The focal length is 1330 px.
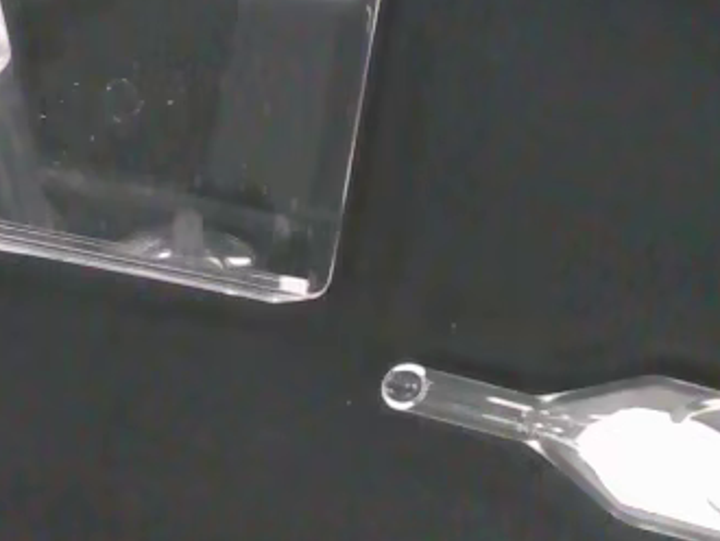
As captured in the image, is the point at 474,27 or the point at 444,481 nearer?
the point at 444,481

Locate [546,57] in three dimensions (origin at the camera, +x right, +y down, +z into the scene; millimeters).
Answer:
(51, -58, 364)

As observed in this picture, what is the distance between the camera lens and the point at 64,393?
0.32m

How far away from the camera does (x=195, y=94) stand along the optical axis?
0.34m

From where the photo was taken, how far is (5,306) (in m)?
0.32

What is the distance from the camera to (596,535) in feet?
1.07

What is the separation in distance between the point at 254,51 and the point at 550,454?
129 mm

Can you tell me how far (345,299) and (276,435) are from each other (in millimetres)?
38

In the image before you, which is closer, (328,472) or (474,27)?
(328,472)

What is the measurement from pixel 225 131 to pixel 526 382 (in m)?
0.10

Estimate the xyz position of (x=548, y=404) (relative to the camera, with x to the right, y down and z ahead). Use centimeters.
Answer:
(4.6, 3.3, 33.1)

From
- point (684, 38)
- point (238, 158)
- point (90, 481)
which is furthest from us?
point (684, 38)

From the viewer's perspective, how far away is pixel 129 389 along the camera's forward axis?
1.051 feet

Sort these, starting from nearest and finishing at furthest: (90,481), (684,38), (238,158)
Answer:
1. (90,481)
2. (238,158)
3. (684,38)

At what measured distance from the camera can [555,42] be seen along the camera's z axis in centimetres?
36.5

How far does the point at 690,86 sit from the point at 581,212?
5.0 centimetres

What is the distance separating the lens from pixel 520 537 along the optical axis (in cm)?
32.3

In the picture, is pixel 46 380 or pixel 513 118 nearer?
pixel 46 380

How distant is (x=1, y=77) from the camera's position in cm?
33.9

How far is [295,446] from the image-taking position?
32.2 centimetres

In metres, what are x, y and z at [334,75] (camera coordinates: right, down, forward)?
(-0.007, -0.052, 0.353)

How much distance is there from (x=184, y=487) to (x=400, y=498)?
2.02 inches
